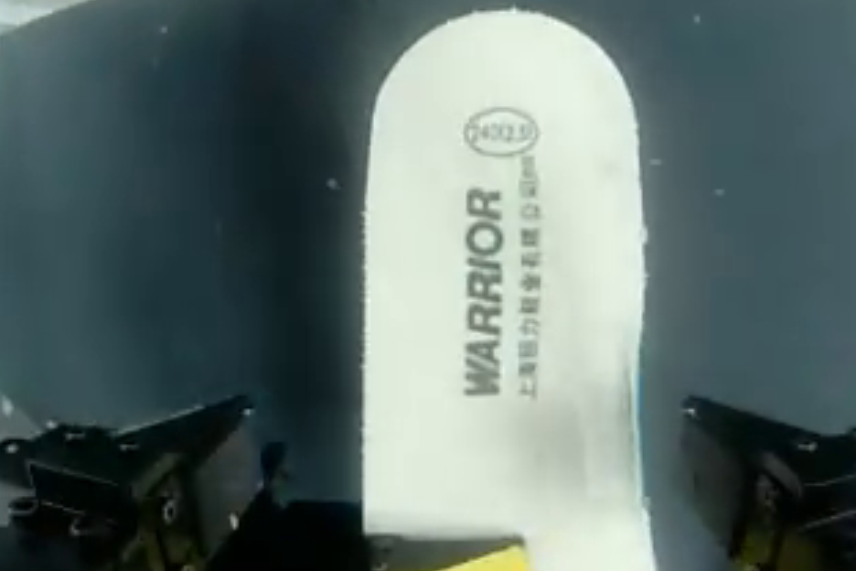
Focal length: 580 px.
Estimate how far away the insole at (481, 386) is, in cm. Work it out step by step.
Physical span ≈ 6.6 cm
Edges: (366, 390), (635, 382)
Span in pixels = √((635 - 366)² + (390 - 382)²) = 269 px
Distance from the camera = focal length × physical span / span in pixels = 580 × 6.6 / 269 = 14.2 cm
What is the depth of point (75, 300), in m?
0.364
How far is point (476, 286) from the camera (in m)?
0.136
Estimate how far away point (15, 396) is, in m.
0.403
